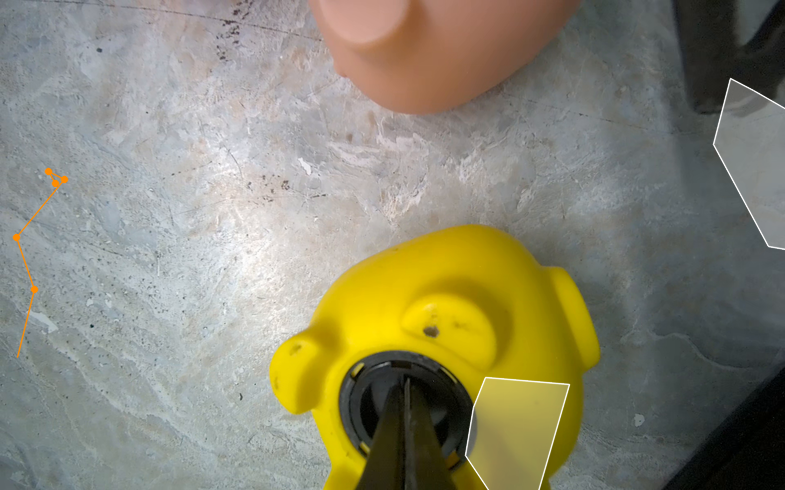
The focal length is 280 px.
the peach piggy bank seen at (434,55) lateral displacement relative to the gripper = right 1 cm
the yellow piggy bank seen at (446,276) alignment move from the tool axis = right 1 cm and up 4 cm
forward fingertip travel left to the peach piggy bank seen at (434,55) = 5 cm
